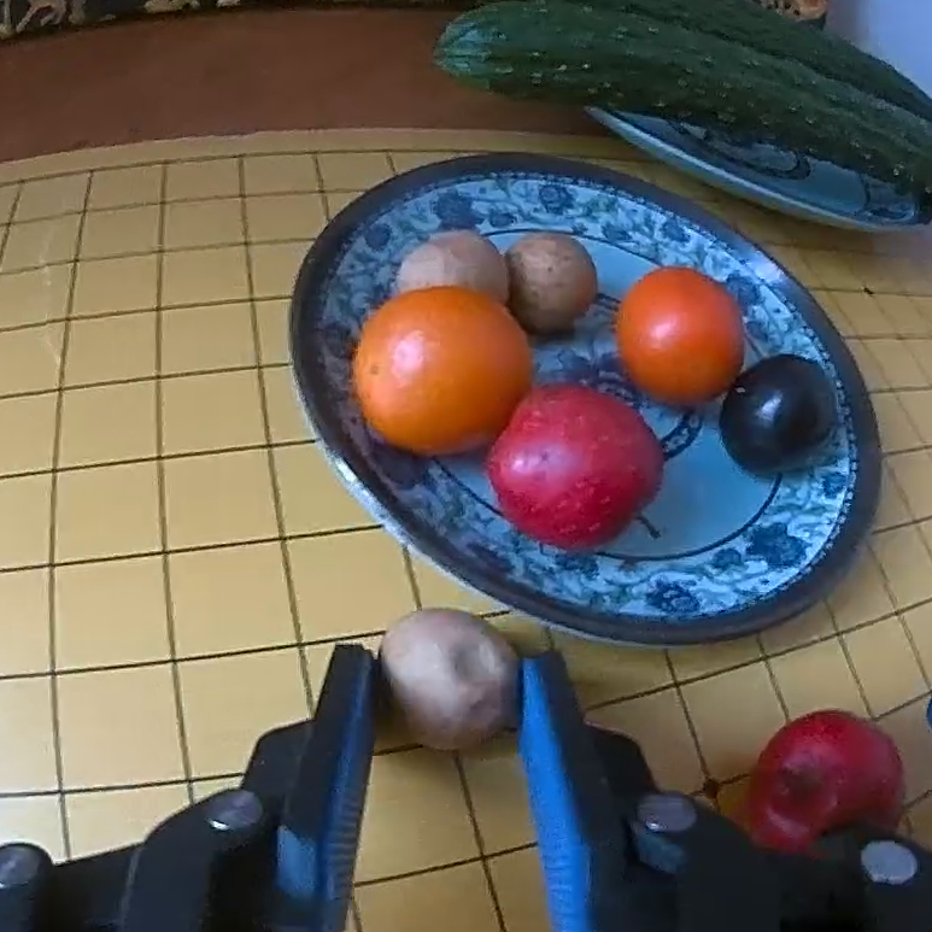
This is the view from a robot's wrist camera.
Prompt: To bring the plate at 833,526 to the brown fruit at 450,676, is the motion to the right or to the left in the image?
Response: left

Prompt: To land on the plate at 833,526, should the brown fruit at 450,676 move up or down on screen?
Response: up

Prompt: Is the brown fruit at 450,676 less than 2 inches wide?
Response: yes

